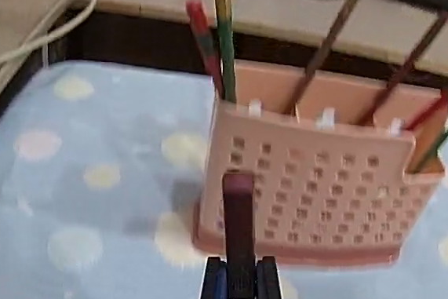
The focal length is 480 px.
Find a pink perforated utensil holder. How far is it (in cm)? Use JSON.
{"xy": [337, 196], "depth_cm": 35.0}
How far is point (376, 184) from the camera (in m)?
0.347
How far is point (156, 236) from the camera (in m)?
0.398
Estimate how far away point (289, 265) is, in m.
0.396
